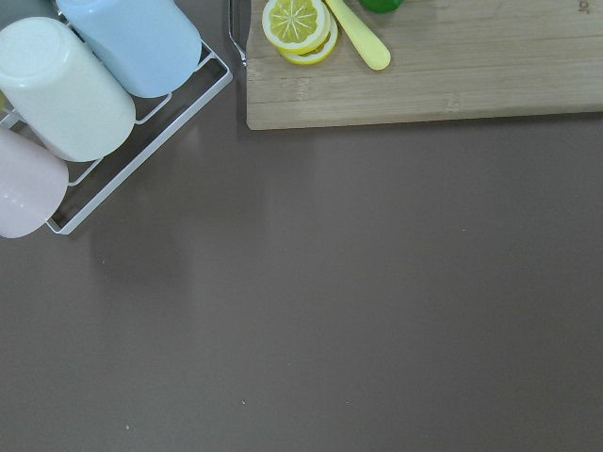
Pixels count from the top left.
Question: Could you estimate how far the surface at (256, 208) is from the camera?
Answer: About 41.2 centimeters

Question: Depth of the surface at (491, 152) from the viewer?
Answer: About 39.5 centimeters

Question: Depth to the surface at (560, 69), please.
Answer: About 39.0 centimeters

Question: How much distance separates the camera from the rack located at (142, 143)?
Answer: About 42.9 centimeters

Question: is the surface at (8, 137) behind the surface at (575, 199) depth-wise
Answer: No

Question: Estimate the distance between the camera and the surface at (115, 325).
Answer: About 41.4 centimeters

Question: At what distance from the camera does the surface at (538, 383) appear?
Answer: About 36.9 centimeters

